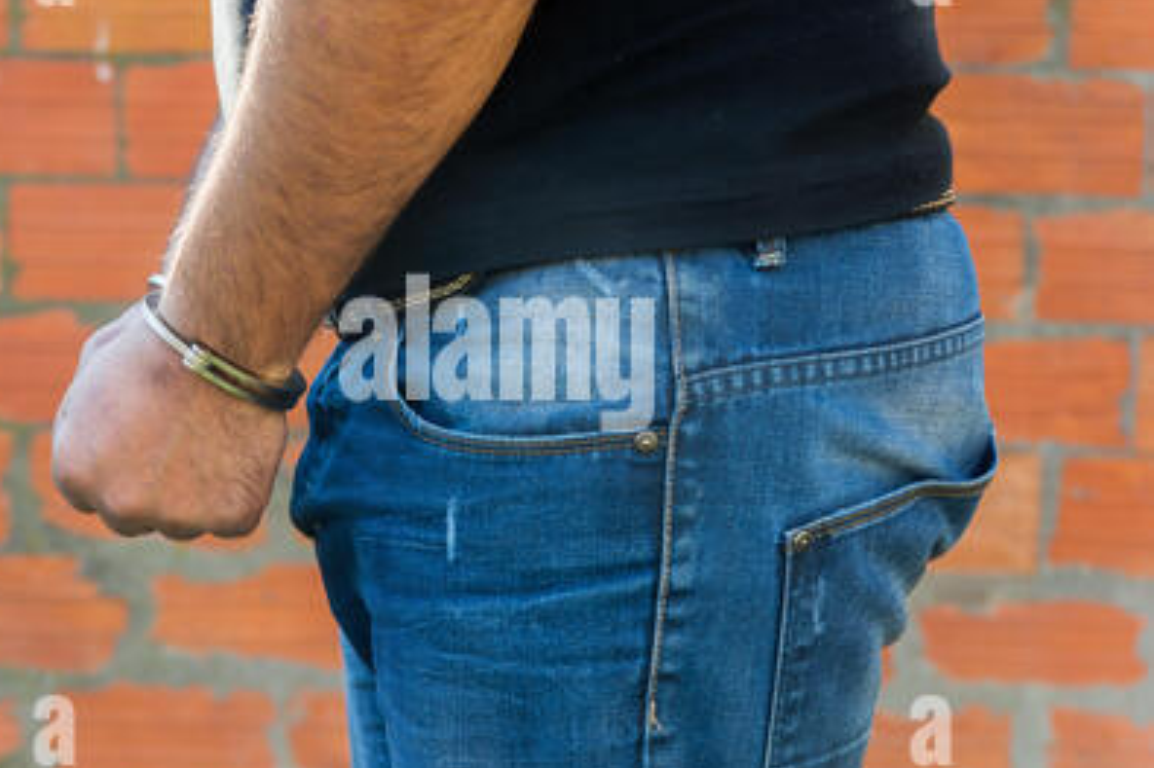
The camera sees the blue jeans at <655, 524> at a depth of 92.8 centimeters.
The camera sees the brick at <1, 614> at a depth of 182.0 centimeters.
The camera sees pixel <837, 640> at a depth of 97.8 centimeters.
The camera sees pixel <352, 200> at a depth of 93.3 centimeters.
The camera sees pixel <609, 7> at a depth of 93.8 centimeters.
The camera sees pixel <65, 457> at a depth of 98.7 centimeters.
